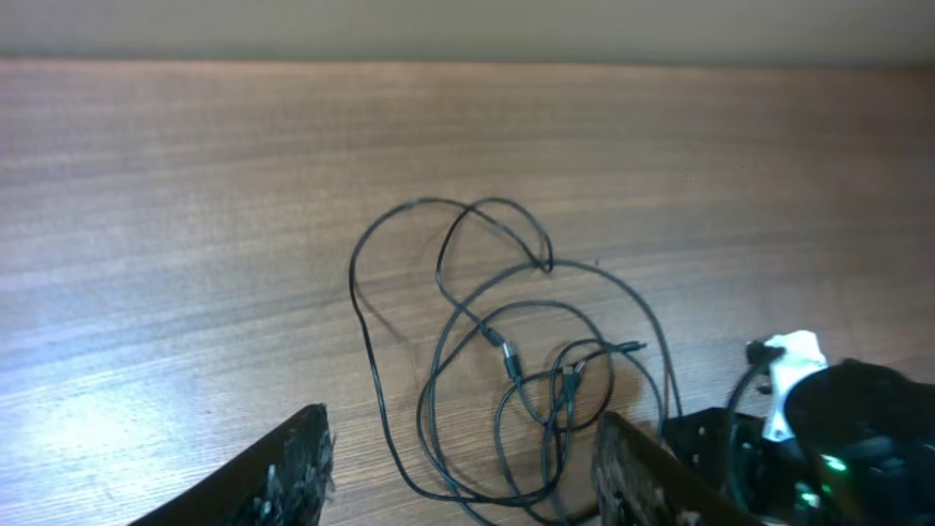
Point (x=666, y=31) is 4 cm above the table.
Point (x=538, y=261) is 0 cm above the table.
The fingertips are 30 cm off the table.
